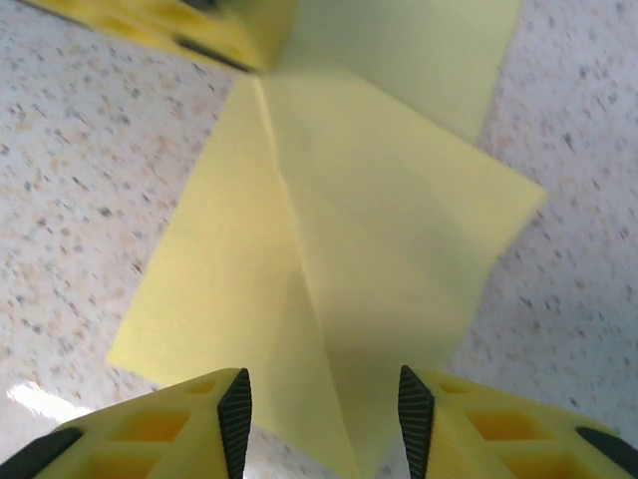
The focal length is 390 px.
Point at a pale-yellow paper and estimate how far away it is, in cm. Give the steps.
Pixel: (389, 220)
Endpoints: (186, 189), (458, 343)
Size in the image = sqrt((458 - 186)^2 + (343 - 189)^2) = 313 px
True size ≈ 11.5 cm
Depth = focal length * true size / size in the image = 390 * 11.5 / 313 = 14.3 cm
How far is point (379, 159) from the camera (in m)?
0.151
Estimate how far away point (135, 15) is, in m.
0.066
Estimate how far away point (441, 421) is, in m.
0.067
